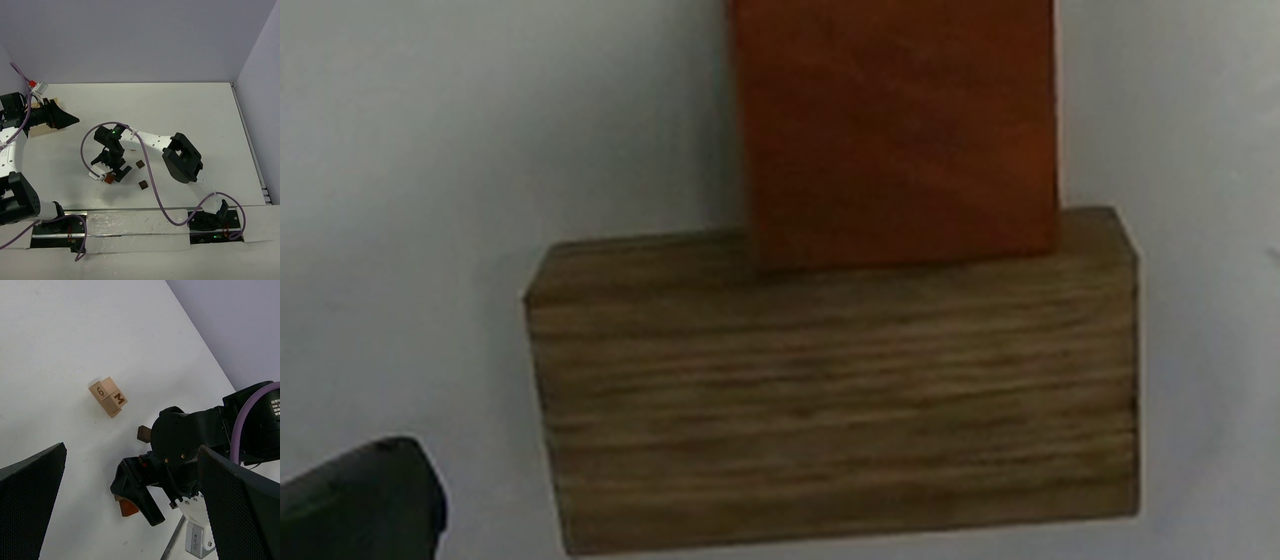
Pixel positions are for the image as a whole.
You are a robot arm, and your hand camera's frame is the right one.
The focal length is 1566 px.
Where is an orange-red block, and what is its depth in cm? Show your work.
Pixel: (896, 89)
Endpoints: (738, 107), (1055, 87)
Size in pixels = sqrt((1055 - 738)**2 + (107 - 87)**2) = 318 px
True size ~ 2.9 cm
Depth = focal length * true size / size in pixels = 1566 * 2.9 / 318 = 14.3 cm
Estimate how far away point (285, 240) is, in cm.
16.0
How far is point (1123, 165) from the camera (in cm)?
16.1
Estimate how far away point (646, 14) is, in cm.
15.3
